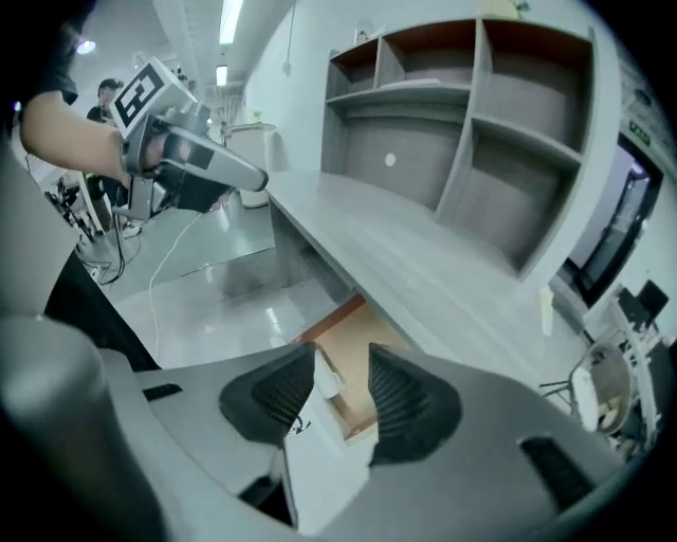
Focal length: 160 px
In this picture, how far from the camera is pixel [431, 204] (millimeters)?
Depth: 472 mm.
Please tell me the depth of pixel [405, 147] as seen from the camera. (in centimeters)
Roughly 46.2 cm.
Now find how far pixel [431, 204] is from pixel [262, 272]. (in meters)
approx 0.981 m
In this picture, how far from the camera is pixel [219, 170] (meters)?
The depth is 0.111 m.
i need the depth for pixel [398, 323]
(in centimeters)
Approximately 14.6 cm.
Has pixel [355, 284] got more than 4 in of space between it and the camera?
Yep.
